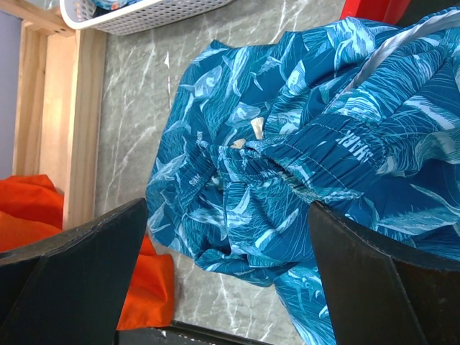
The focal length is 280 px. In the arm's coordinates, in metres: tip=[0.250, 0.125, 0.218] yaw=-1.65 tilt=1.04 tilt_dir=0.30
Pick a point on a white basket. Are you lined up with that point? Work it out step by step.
White basket: at (146, 14)
Where the gripper would land if lowered straight down: (295, 198)
Error right in the image: about -0.239 m
Error up in the image: about 0.260 m
Image right, in the arm's axes = (cos(yaw), sin(yaw)) = (cos(-1.65), sin(-1.65)) = (-0.079, -0.997)
Image up, in the arm's axes = (-sin(yaw), cos(yaw)) = (0.997, -0.079)
Move = error right * image right + error up * image up = -0.239 * (-0.079, -0.997) + 0.260 * (0.997, -0.079) = (0.278, 0.218) m
Goal = tip + move = (0.250, 0.125) + (0.278, 0.218) = (0.528, 0.343) m
Length of the move = sqrt(0.278^2 + 0.218^2) = 0.353 m
Lined up (within 0.02 m)? 0.353 >= 0.02, so no
